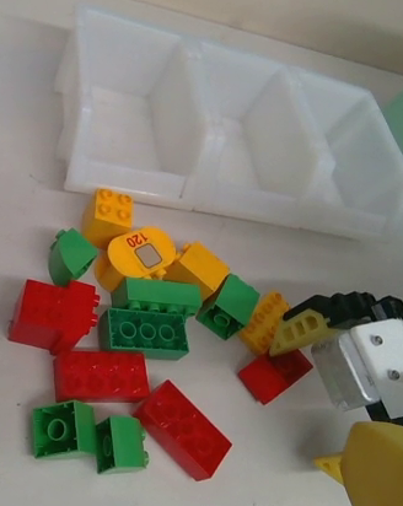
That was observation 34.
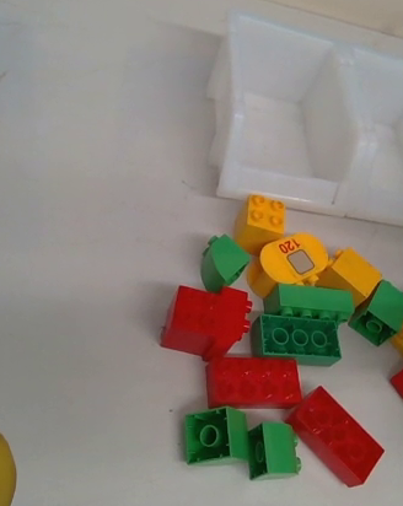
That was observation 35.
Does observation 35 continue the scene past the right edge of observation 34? no
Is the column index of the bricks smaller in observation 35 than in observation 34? no
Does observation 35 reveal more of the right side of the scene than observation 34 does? no
